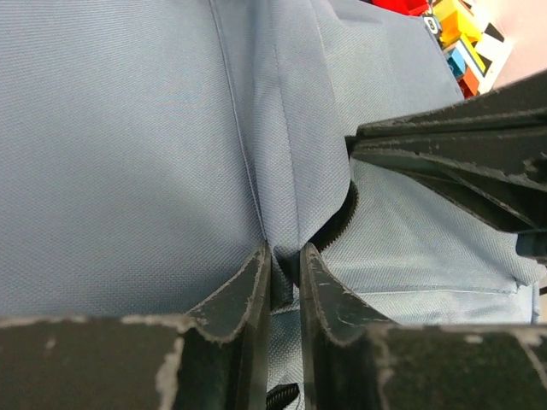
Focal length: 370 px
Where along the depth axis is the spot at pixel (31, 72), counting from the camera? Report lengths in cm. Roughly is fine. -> Approx. 15 centimetres.
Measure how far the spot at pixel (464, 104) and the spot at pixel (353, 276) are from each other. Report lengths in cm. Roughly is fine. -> Approx. 9 centimetres.
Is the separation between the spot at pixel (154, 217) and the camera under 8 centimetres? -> No.
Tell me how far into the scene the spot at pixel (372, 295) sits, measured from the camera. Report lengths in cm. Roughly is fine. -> Approx. 18 centimetres.
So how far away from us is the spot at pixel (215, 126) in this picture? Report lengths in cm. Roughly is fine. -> Approx. 19 centimetres.
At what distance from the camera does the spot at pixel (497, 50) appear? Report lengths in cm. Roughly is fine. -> Approx. 59 centimetres.
